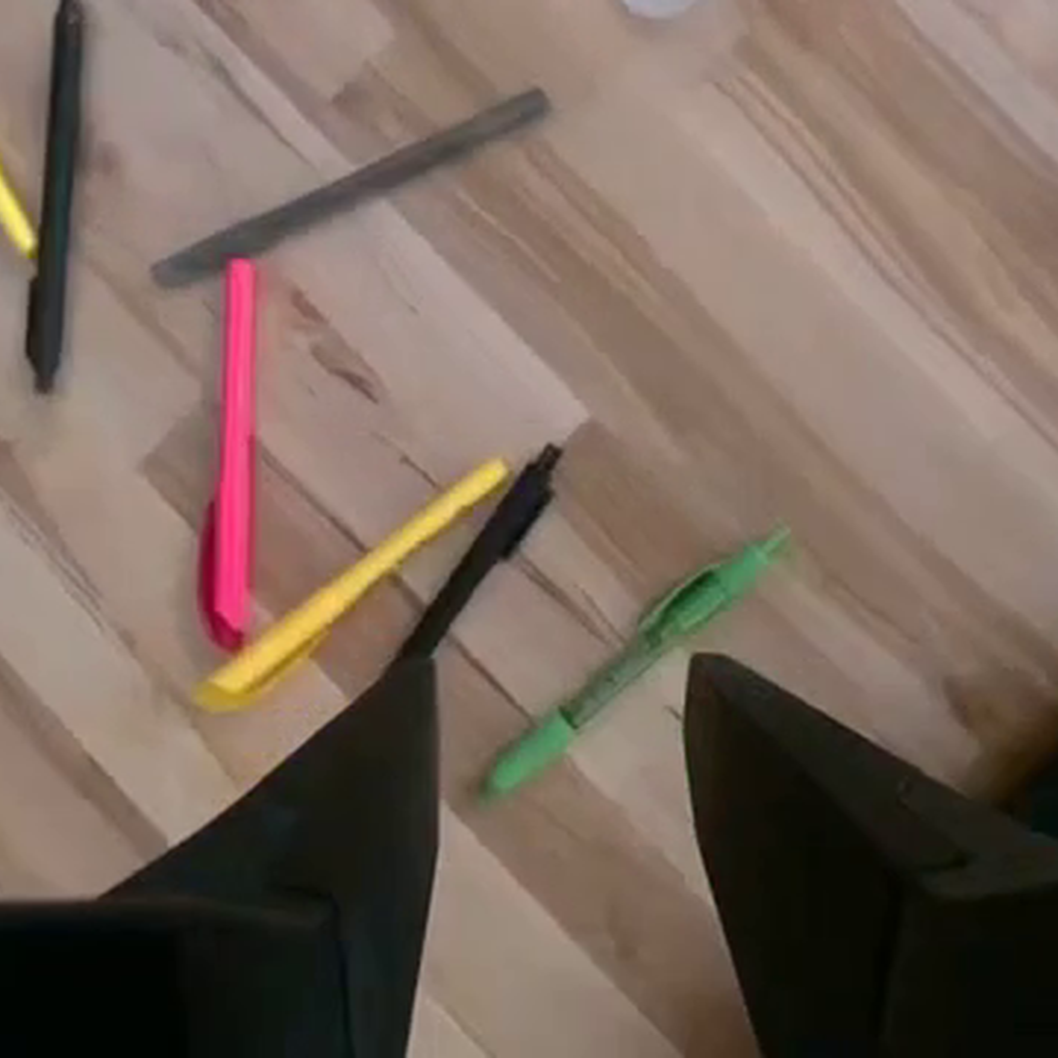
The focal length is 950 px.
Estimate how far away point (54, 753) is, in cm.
35.5
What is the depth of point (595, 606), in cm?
33.0
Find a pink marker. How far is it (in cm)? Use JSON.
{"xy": [230, 456], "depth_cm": 33.5}
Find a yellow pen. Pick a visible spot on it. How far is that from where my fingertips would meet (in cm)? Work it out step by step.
Where the fingertips would meet: at (557, 694), depth ≈ 10.9 cm
Yellow pen: at (348, 589), depth ≈ 33.2 cm
Forward = object depth - fingertip depth = 33.2 - 10.9 = 22.3 cm
Right of the fingertips ≈ -5.1 cm
Down from the fingertips ≈ 0.1 cm
Straight-line distance = √(forward² + right² + down²) = √(22.3² + (-5.1)² + 0.1²) = 22.9 cm
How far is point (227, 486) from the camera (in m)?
0.336
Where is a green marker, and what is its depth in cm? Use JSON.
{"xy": [642, 662], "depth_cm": 32.6}
